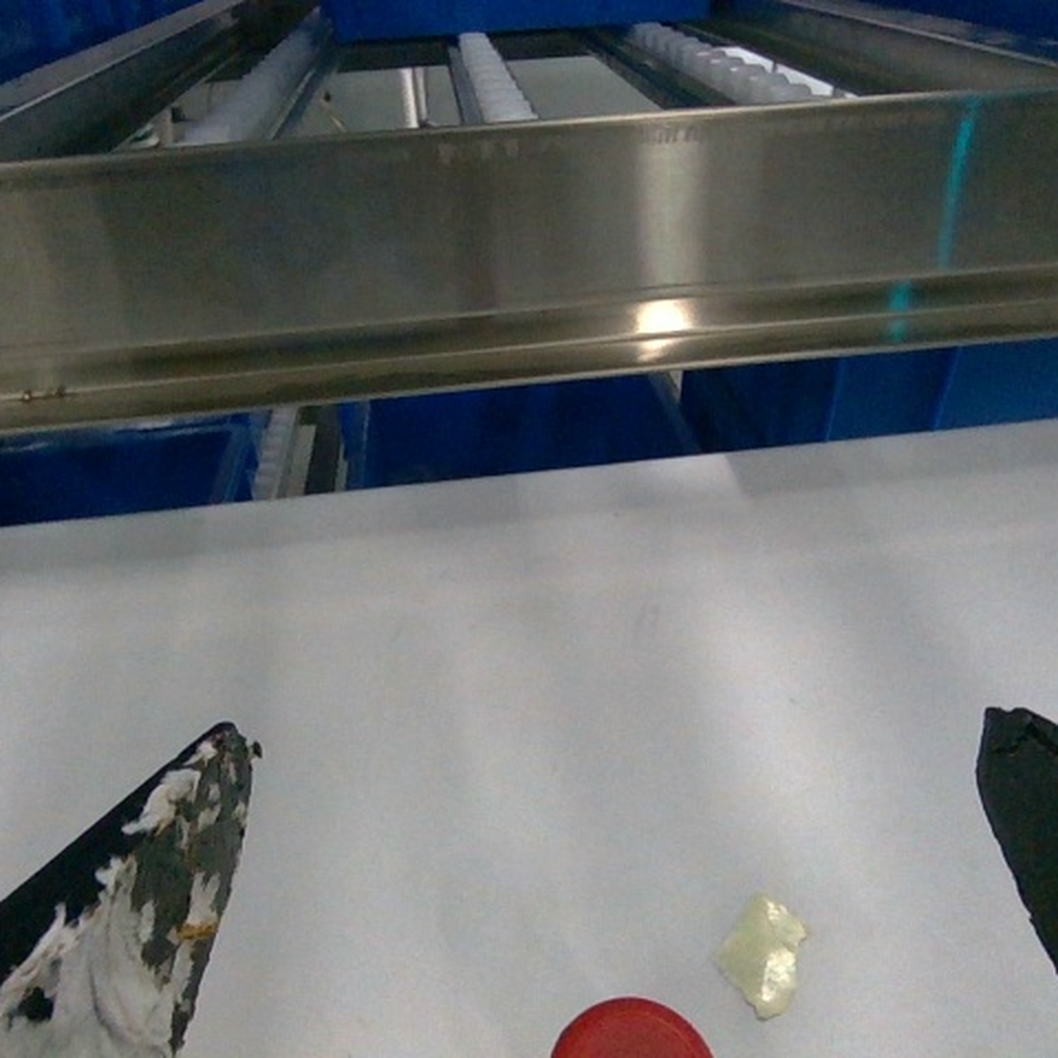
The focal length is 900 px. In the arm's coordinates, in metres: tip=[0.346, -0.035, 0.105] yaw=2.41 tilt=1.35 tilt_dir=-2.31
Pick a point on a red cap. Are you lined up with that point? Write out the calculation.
Red cap: pixel (629, 1026)
Where the gripper would land if lowered vertically: below the picture
Error right in the picture: about 0.008 m
Error up in the picture: about 0.012 m
Picture right, in the arm's axes = (cos(yaw), sin(yaw)) = (cos(2.41), sin(2.41)) = (-0.744, 0.668)
Picture up, in the arm's axes = (-sin(yaw), cos(yaw)) = (-0.668, -0.744)
Move = error right * picture right + error up * picture up = 0.008 * (-0.744, 0.668) + 0.012 * (-0.668, -0.744) = (-0.014, -0.004) m
Target = tip + move = (0.346, -0.035) + (-0.014, -0.004) = (0.332, -0.039) m
Length of the move = sqrt((-0.014)^2 + (-0.004)^2) = 0.015 m
Lined up (within 0.02 m)? 0.015 < 0.02, so yes
